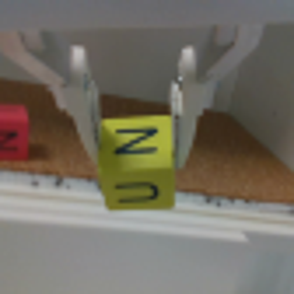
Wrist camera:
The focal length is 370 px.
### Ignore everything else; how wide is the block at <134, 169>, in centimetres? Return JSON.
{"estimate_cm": 3.4}

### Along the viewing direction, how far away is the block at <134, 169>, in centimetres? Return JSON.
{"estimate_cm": 16.7}

